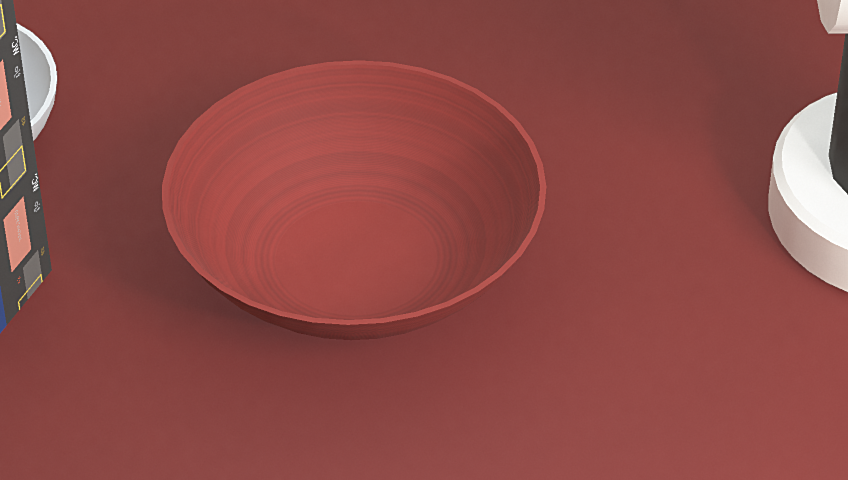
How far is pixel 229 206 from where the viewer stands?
1.316 metres

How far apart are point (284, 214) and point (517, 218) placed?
0.402 feet

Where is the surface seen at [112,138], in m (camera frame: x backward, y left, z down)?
(-1.379, 0.161, -0.052)

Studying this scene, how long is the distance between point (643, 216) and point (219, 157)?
0.214 metres

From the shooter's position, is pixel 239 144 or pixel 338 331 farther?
pixel 239 144

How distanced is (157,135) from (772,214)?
0.319 m

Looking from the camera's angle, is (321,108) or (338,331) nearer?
(338,331)

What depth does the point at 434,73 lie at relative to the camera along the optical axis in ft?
4.381

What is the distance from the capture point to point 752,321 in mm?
1284

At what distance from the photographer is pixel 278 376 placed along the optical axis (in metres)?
1.260

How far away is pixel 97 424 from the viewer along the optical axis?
1.238m

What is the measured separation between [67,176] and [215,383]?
0.166 meters

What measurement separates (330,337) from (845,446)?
0.243 m

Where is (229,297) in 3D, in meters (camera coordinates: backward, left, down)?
(-1.231, 0.090, 0.027)

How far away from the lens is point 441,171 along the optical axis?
1.336 m

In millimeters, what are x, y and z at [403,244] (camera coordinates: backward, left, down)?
(-1317, 10, 2)

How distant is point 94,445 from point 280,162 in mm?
190

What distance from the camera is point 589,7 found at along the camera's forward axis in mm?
1454

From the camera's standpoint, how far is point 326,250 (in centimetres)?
131.4

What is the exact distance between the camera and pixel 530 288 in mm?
1301
